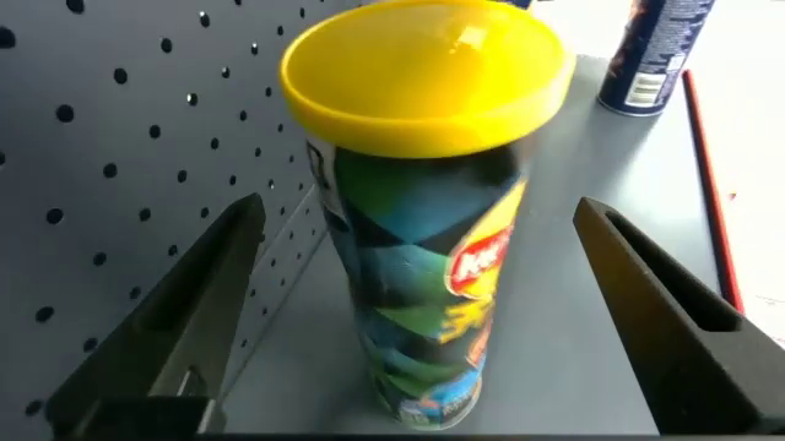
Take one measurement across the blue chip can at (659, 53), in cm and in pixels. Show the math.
Physical size ≈ 6.1 cm
Endpoints: (623, 37), (684, 65)
Apparent size = sqrt((684 - 623)^2 + (65 - 37)^2) = 67 px
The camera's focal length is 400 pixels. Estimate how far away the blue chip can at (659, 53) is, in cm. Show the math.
Depth = focal length * physical size / apparent size = 400 * 6.1 / 67 = 36.4 cm
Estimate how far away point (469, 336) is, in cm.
15.3
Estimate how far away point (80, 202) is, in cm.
13.8
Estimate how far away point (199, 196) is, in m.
0.192
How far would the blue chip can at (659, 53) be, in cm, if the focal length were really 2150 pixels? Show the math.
Depth = focal length * physical size / apparent size = 2150 * 6.1 / 67 = 195.7 cm
